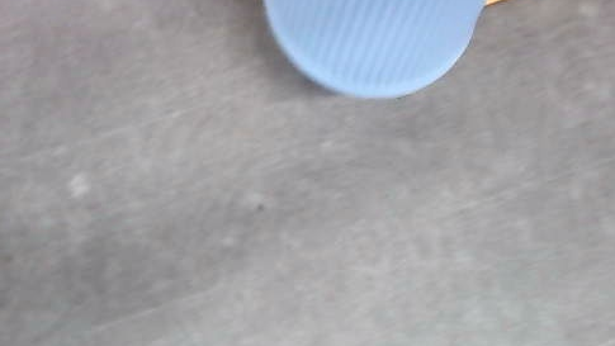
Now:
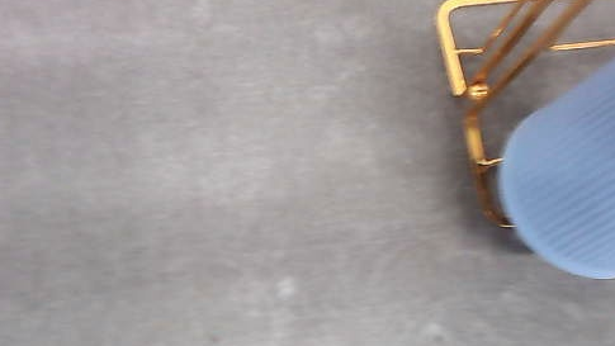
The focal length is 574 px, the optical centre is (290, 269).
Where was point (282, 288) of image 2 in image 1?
[73, 188]
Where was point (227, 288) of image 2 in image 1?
[10, 200]
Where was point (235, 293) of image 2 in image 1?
[20, 204]
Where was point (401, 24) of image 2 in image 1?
out of view
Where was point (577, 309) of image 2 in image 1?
[408, 144]
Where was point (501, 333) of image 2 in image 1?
[328, 188]
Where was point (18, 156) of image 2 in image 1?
out of view
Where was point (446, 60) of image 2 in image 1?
out of view
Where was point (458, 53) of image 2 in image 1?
out of view
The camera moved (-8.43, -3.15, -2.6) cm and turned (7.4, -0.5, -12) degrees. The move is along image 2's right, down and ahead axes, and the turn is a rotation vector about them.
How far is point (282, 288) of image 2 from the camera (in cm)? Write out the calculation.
Match in image 1: (73, 188)
Lens distortion: small
With the camera's turn undone = (73, 188) rotated by (-7.4, 0.5, 12) degrees = (95, 220)
Parallax in x = 95 − 282 = -187 px
Pixels from centre = 95 − 290 = -195 px
Depth = (focal length × move right − pixels from centre × move ahead) ÷ parallax = (574 × (-8.43) − (-195) × (-2.6)) ÷ (-187) = (-4838.82 − 507) ÷ (-187) = -5345.82 ÷ (-187) = 28.6 cm
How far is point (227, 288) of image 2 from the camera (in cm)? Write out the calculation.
Match in image 1: (10, 200)
Lens distortion: small
With the camera's turn undone = (10, 200) rotated by (-7.4, 0.5, 12) degrees = (32, 219)
Parallax in x = 32 − 227 = -195 px
Pixels from centre = 32 − 290 = -258 px
Depth = (focal length × move right − pixels from centre × move ahead) ÷ parallax = (574 × (-8.43) − (-258) × (-2.6)) ÷ (-195) = (-4838.82 − 670.8) ÷ (-195) = -5509.62 ÷ (-195) = 28.3 cm
